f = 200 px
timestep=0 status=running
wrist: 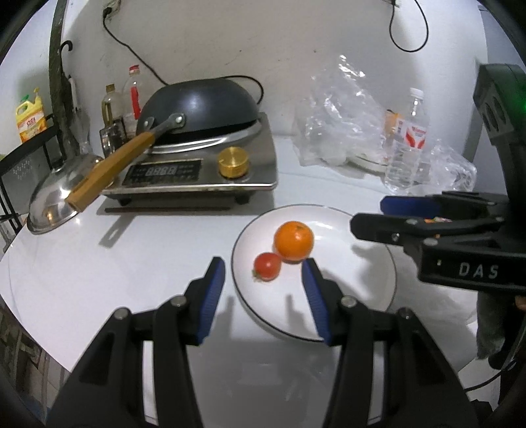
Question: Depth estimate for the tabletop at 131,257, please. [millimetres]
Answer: roughly 225 millimetres

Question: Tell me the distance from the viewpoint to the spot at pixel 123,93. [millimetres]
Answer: roughly 408 millimetres

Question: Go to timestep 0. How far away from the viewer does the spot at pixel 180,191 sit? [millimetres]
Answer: roughly 247 millimetres

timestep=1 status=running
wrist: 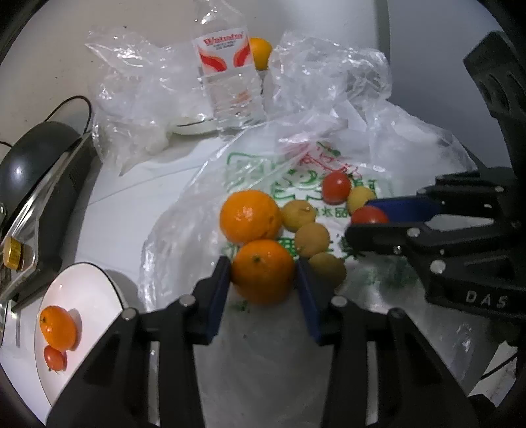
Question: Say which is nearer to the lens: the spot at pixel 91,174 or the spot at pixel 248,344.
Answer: the spot at pixel 248,344

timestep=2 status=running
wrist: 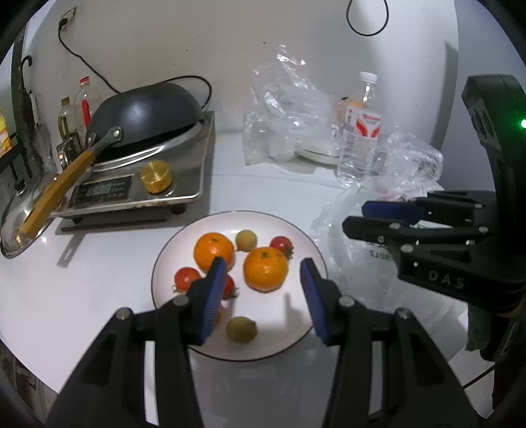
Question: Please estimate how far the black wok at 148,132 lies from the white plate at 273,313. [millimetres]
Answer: roughly 347 millimetres

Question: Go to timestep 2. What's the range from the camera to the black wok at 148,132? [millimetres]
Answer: roughly 301 millimetres

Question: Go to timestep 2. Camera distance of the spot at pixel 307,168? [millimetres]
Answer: roughly 423 millimetres

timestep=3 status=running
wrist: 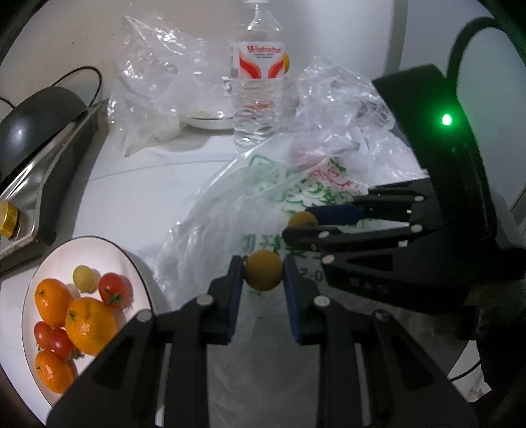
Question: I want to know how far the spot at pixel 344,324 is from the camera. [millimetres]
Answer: roughly 61 millimetres

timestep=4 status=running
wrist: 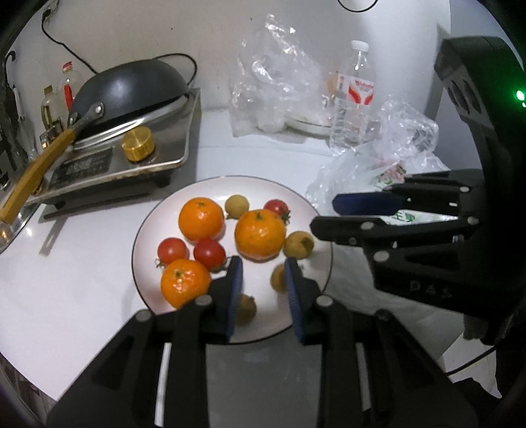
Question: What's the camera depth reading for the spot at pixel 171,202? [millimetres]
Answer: roughly 199 millimetres

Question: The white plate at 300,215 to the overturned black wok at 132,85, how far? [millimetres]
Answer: roughly 354 millimetres

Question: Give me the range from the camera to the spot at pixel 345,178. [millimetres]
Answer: roughly 252 millimetres

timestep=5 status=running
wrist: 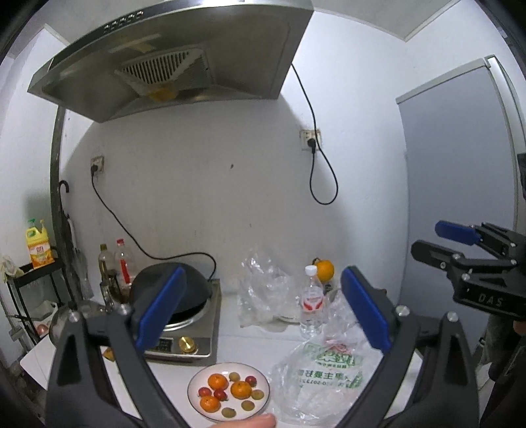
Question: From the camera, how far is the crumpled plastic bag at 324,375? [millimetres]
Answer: roughly 345 millimetres

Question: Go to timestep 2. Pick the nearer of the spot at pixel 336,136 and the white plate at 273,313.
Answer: the white plate at 273,313

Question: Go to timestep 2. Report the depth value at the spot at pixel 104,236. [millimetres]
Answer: roughly 249 millimetres

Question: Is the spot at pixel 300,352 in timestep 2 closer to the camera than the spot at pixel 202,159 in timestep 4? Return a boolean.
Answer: true

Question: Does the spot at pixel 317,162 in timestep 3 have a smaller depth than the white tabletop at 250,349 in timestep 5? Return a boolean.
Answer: true

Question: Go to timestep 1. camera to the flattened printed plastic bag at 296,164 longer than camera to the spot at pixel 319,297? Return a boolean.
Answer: true

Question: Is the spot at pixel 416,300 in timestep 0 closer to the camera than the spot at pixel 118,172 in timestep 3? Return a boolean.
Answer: true

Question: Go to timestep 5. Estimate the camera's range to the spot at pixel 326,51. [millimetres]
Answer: roughly 769 millimetres

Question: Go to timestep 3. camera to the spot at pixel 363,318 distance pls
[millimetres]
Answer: roughly 67 millimetres

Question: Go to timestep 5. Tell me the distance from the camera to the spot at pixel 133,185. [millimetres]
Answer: roughly 752 millimetres

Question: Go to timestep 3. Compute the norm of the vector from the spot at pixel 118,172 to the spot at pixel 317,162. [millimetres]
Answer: roughly 282 millimetres

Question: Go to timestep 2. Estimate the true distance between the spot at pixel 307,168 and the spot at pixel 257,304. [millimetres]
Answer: roughly 320 millimetres

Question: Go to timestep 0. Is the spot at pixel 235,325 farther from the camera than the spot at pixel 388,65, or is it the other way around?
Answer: the spot at pixel 388,65

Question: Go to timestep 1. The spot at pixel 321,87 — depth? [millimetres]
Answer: roughly 164 millimetres

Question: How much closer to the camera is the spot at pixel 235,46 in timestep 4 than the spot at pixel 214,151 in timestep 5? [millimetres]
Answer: 345 millimetres

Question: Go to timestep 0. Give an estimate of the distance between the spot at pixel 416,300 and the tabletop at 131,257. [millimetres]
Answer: roughly 366 millimetres

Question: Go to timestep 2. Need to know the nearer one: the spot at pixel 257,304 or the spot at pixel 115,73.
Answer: the spot at pixel 257,304

